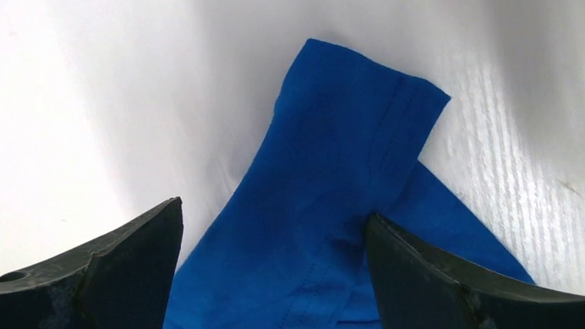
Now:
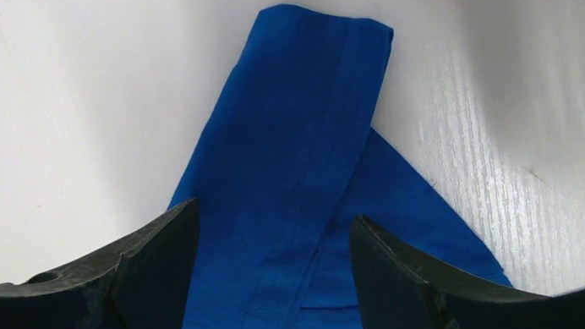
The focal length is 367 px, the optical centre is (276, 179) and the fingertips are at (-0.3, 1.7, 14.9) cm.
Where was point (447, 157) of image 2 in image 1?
[477, 171]
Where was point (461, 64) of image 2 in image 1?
[492, 76]
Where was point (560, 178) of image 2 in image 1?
out of view
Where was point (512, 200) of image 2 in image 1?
[546, 213]
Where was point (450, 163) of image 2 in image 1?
[480, 177]
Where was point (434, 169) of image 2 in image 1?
[462, 183]
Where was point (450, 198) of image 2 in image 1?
[480, 212]
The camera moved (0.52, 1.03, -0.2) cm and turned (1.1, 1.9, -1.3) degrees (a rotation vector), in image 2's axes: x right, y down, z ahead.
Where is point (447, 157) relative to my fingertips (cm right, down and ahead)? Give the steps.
In image 1: (477, 171)
Lens distortion: small
Corrected for the turn = (477, 171) rotated by (-1.1, -1.9, 1.3) degrees = (461, 182)
Disparity in y = 182 - 157 = 25 px
Pixels from centre = 182 - 179 = 3 px
Depth = (focal length × move down - pixels from centre × move ahead) / disparity = (367 × 1.03 - 3 × (-0.2)) / 25 = (378.01 - (-0.6)) / 25 = 378.61 / 25 = 15.1 cm
Right of the camera = (x - centre x) × depth / focal length = (447 - 276) × 15.1 / 367 = 7.0 cm
Down from the camera = (y - centre y) × depth / focal length = (157 - 179) × 15.1 / 367 = -0.9 cm
Offset = (right, down, depth) - fingertips = (7.0, -0.9, 15.1) - (-0.3, 1.7, 14.9) = (7.3, -2.6, 0.2) cm
If I closed now, would that point be between the fingertips? no
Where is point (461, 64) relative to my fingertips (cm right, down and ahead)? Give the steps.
In image 1: (492, 76)
Lens distortion: small
Corrected for the turn = (492, 76) rotated by (-1.1, -1.9, 1.3) degrees = (477, 90)
Disparity in y = 90 - 64 = 26 px
Pixels from centre = 90 - 179 = -89 px
Depth = (focal length × move down - pixels from centre × move ahead) / disparity = (367 × 1.03 - (-89) × (-0.2)) / 26 = (378.01 - 17.8) / 26 = 360.21 / 26 = 13.9 cm
Right of the camera = (x - centre x) × depth / focal length = (461 - 276) × 13.9 / 367 = 7.0 cm
Down from the camera = (y - centre y) × depth / focal length = (64 - 179) × 13.9 / 367 = -4.4 cm
Offset = (right, down, depth) - fingertips = (7.0, -4.4, 13.9) - (-0.3, 1.7, 14.9) = (7.3, -6.1, -1.0) cm
If I closed now, would that point be between the fingertips? no
